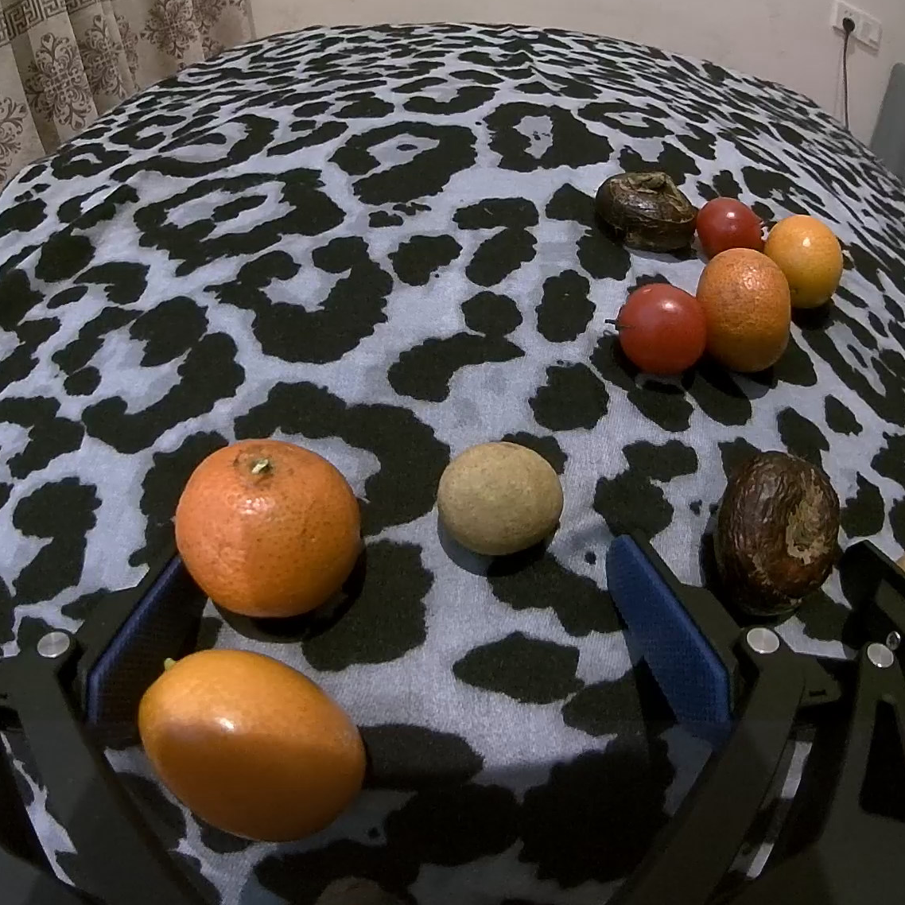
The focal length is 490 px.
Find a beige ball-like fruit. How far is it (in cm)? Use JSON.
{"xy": [498, 493], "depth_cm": 9.8}
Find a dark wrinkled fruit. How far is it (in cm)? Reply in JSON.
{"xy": [776, 547], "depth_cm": 8.4}
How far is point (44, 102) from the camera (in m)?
0.416
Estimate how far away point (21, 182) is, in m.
0.212
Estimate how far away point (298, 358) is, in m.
0.145
